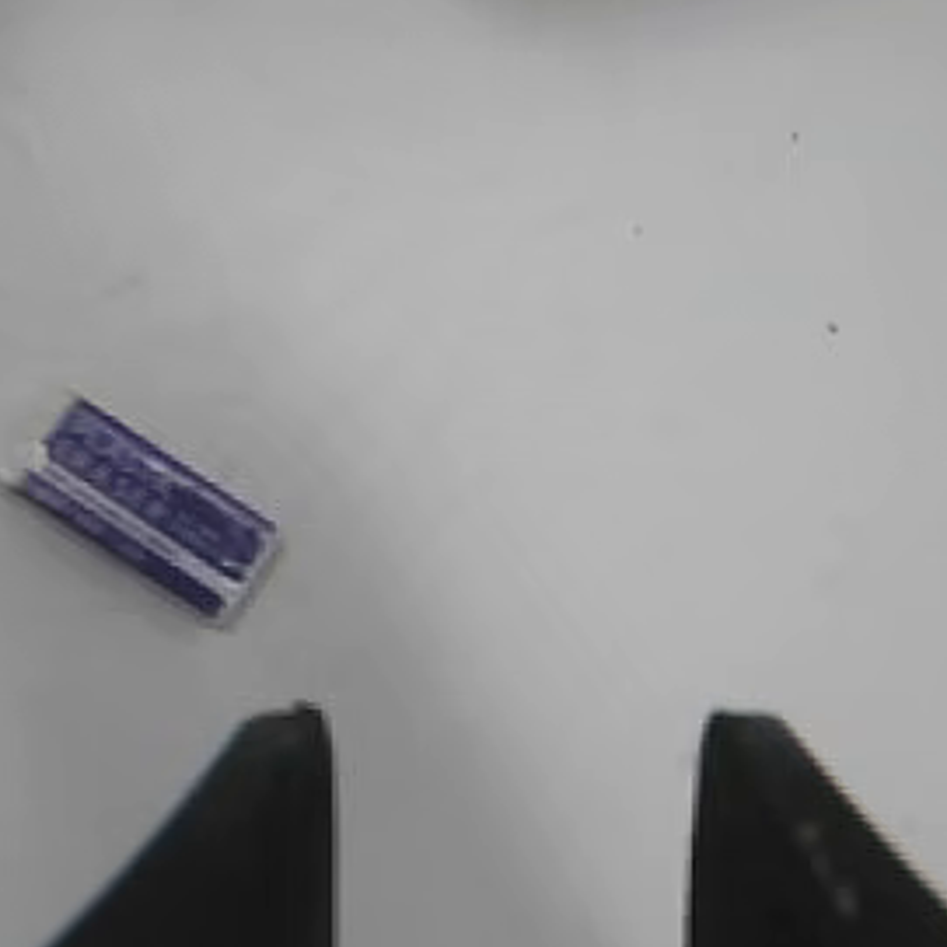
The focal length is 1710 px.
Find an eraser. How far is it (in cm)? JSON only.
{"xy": [145, 511], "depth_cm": 29.5}
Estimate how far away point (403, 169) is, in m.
0.336
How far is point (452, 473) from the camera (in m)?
0.327
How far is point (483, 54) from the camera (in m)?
0.347
